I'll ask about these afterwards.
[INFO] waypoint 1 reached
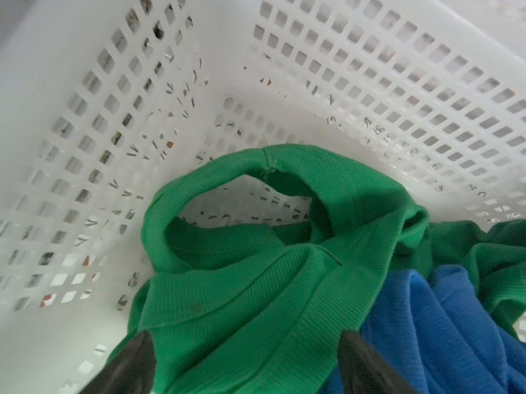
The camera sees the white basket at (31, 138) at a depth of 9.0 centimetres.
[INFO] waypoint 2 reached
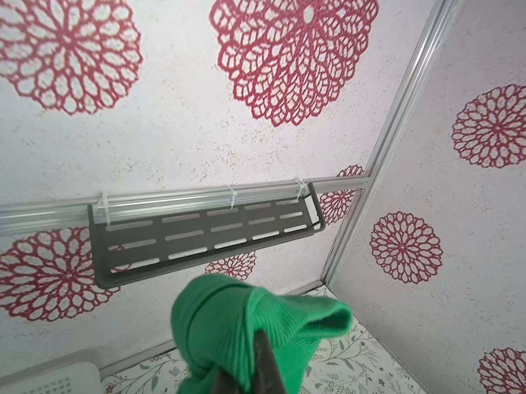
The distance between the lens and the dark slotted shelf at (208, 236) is 48.1 centimetres.
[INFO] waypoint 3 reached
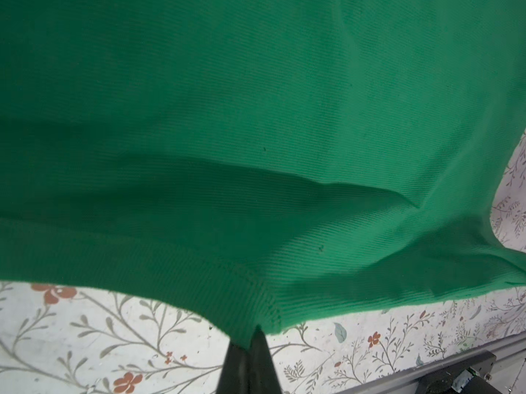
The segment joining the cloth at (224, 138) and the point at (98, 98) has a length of 5.8 centimetres.
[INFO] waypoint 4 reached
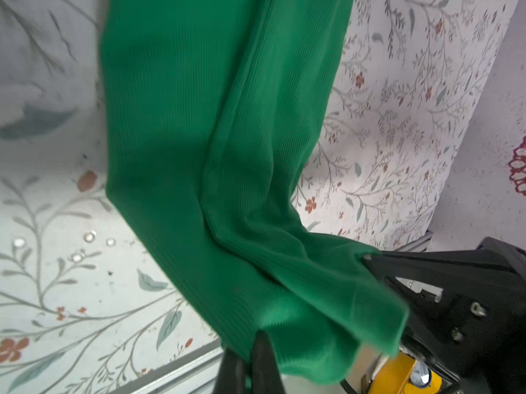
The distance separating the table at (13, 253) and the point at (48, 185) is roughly 3.6 centimetres.
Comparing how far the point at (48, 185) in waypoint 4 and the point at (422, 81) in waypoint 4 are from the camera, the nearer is the point at (48, 185) in waypoint 4.
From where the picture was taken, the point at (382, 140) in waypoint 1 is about 19.4 centimetres away.
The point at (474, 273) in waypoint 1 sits 16.1 centimetres from the camera.
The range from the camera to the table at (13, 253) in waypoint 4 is 11.4 centimetres.
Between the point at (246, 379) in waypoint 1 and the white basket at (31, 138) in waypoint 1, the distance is 11.8 centimetres.
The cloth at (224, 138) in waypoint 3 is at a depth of 13.3 centimetres.
